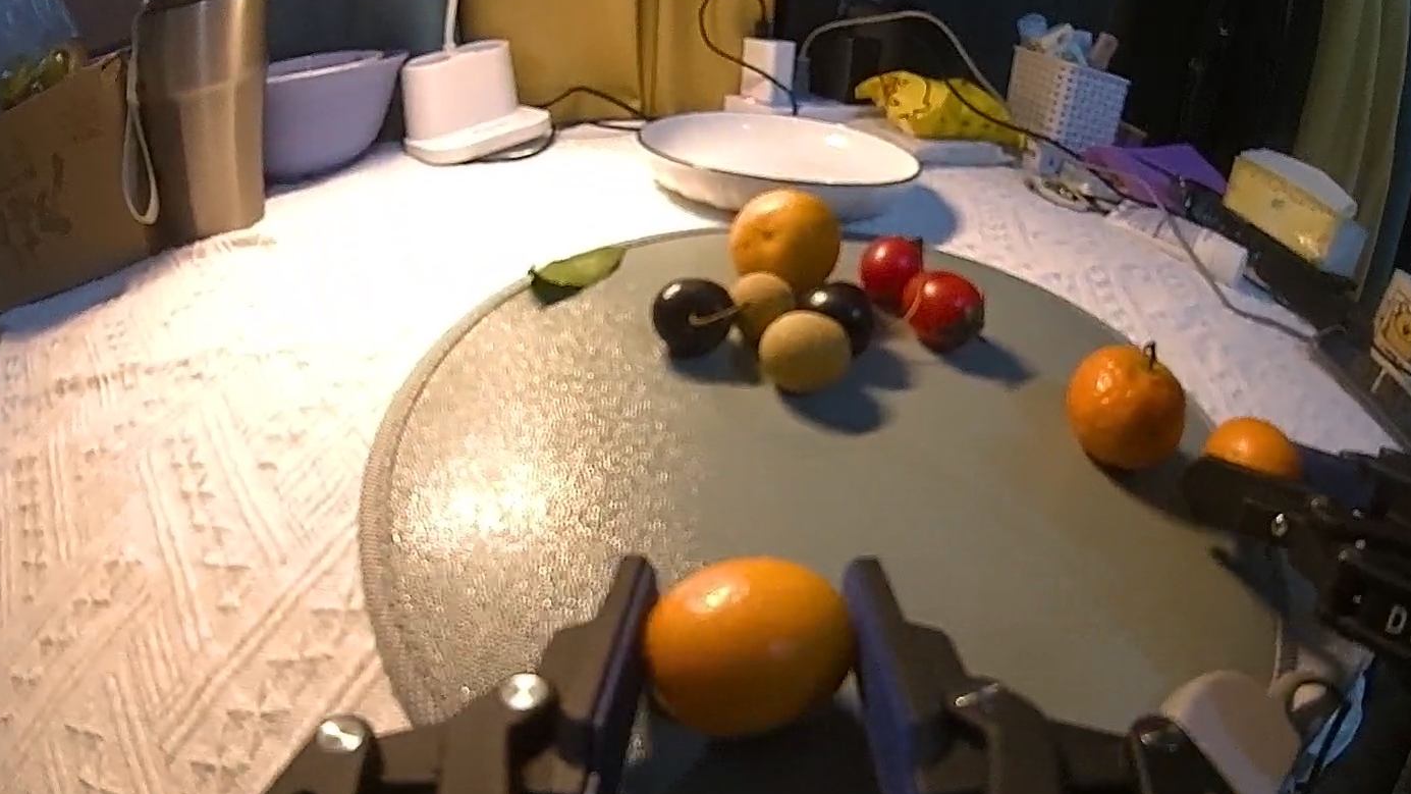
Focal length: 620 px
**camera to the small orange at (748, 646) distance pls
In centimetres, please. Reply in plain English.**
Roughly 9.1 centimeters.

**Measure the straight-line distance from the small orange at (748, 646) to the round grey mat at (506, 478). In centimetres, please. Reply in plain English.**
Around 9.5 centimeters, point to point.

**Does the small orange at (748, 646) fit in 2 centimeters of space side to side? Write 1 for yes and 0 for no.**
0

